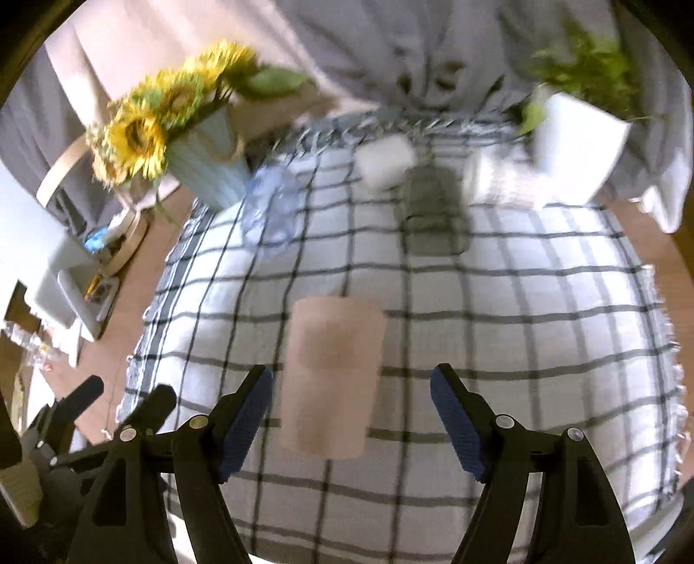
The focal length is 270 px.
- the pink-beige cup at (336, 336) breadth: 7cm
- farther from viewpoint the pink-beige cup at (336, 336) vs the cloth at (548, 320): the cloth
